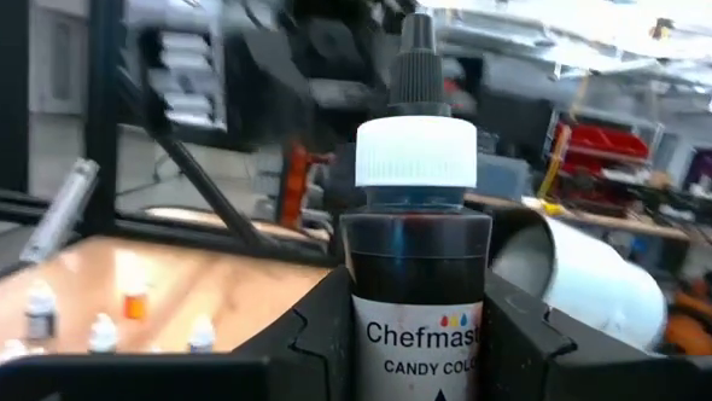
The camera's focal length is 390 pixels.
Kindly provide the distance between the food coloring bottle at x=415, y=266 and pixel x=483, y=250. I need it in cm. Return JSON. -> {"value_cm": 1.7}
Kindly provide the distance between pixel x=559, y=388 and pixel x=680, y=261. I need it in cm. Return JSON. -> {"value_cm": 429.4}
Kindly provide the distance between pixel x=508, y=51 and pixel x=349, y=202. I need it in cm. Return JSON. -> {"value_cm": 437.1}
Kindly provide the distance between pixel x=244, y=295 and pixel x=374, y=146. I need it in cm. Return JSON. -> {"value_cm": 43.6}
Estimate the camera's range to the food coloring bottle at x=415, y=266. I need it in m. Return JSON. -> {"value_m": 0.077}
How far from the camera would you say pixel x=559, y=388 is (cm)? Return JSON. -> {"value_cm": 5.5}
